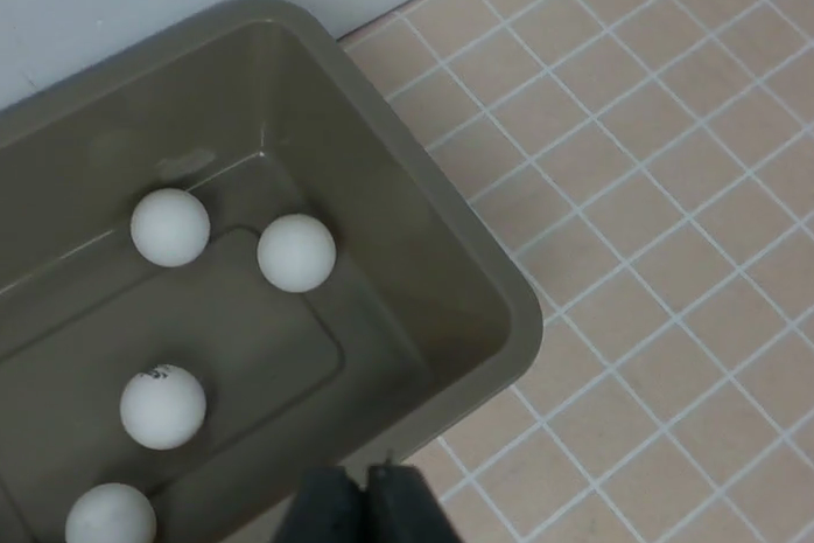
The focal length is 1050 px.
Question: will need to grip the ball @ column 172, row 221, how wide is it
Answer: 0.039 m

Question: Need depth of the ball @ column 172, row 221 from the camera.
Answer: 0.524 m

